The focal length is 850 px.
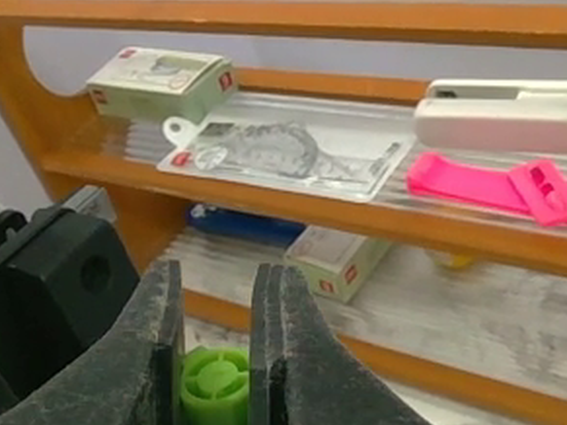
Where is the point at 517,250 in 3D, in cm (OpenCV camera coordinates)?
(11.8, 1.9, 43.1)

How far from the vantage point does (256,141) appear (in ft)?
1.912

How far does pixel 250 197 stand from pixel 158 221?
0.831 ft

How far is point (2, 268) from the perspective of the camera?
6.68 inches

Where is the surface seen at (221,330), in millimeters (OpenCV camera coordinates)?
(-50, 93, 678)

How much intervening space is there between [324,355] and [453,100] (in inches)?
16.88

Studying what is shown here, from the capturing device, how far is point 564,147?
475 millimetres

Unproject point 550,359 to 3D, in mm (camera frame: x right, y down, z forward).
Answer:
(177, 98, 569)

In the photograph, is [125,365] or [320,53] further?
[320,53]

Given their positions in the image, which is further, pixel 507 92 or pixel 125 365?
pixel 507 92

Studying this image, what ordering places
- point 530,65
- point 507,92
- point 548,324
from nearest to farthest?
point 507,92 < point 548,324 < point 530,65

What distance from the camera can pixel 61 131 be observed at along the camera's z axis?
663 millimetres

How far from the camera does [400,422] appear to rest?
8.1 cm

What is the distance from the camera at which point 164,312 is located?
0.116 meters

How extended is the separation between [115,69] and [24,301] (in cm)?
52.1

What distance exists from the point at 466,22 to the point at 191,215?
46.7 cm

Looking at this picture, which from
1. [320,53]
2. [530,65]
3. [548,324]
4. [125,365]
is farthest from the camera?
[320,53]

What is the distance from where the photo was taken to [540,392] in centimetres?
55.1

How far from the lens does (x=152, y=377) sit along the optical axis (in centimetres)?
9.4

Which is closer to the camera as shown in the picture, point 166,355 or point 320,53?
point 166,355

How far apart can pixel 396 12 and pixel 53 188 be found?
37.8cm

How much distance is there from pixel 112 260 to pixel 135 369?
0.084 meters

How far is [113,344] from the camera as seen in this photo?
4.10 inches
